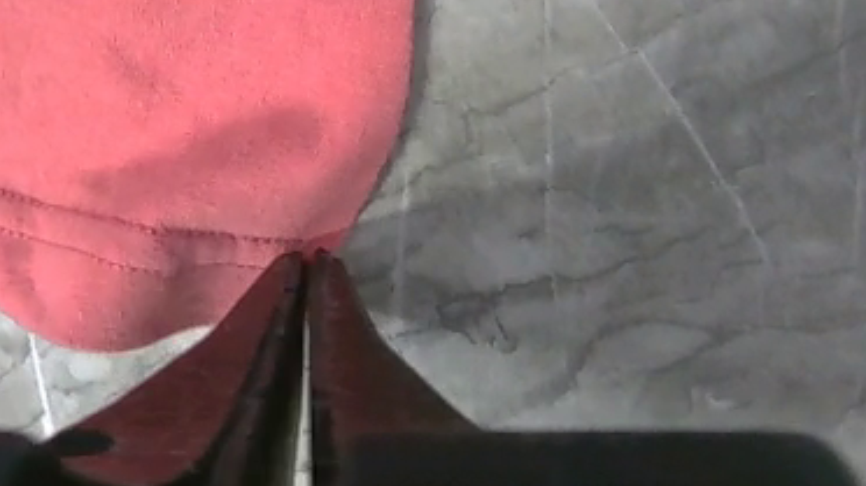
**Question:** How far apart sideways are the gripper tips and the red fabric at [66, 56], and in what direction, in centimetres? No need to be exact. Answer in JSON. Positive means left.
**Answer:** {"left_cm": 4}

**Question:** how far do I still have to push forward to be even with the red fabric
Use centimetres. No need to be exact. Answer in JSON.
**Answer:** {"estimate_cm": 3}

